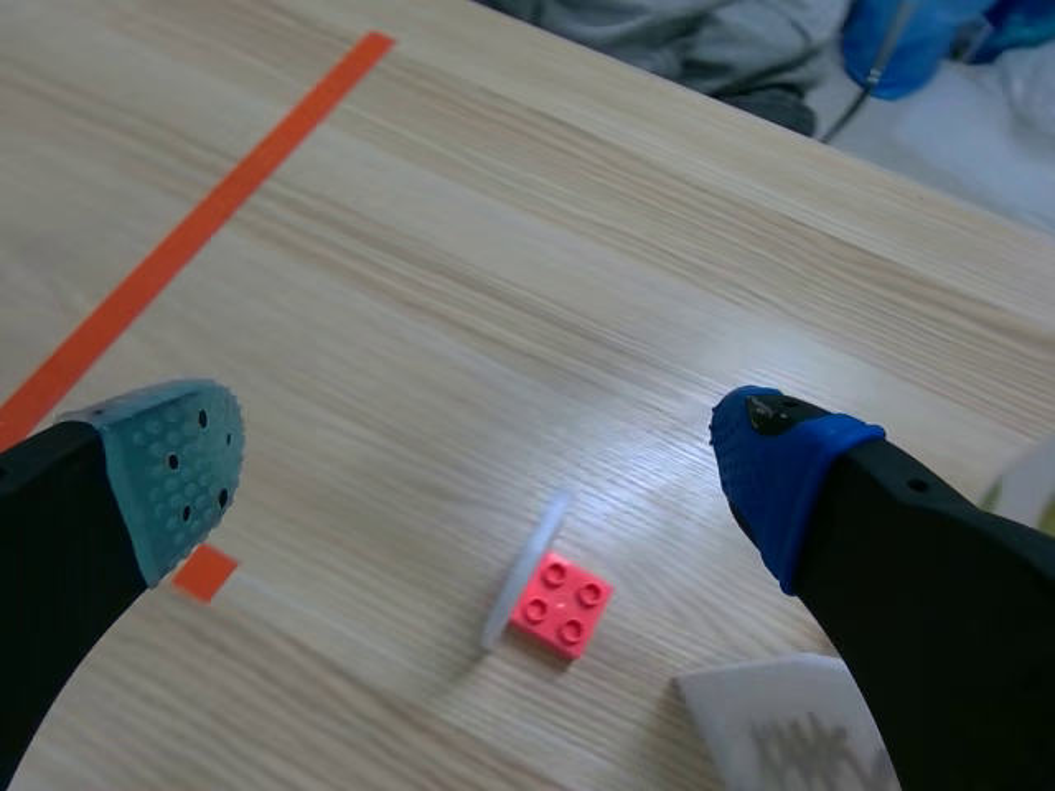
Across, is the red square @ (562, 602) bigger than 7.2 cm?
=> No
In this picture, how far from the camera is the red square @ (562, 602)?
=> It's about 26.1 cm away.
